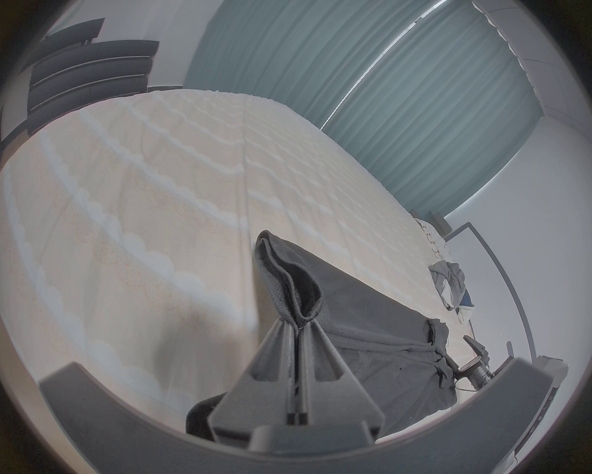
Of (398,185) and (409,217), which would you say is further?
(398,185)

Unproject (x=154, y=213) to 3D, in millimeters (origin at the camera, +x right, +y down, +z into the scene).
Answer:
(-124, -21, 112)

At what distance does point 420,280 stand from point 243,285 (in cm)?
55.0

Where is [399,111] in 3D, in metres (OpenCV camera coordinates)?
(0.904, -1.088, 0.998)

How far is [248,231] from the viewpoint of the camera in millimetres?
163

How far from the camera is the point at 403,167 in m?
1.313

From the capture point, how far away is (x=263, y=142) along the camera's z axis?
1.033 feet

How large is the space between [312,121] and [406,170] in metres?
1.024

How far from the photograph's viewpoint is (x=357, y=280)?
0.688 ft

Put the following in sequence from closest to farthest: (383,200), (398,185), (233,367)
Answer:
(233,367), (383,200), (398,185)

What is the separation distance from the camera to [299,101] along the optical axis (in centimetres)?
115.8

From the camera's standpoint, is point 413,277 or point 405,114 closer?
point 413,277

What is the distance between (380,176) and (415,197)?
0.488m

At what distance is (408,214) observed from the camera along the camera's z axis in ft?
3.940

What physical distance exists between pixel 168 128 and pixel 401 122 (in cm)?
166.5

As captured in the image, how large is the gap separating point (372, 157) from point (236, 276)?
165.1 cm

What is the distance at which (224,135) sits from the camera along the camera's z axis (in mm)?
242

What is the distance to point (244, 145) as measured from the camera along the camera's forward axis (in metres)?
0.261

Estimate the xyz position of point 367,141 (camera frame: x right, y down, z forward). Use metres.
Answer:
(0.668, -0.878, 1.261)

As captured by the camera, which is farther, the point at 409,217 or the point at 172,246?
the point at 409,217

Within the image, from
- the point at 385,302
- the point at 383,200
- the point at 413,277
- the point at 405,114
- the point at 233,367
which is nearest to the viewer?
the point at 233,367

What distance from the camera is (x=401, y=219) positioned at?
784 millimetres

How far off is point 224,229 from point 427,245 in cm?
126.9
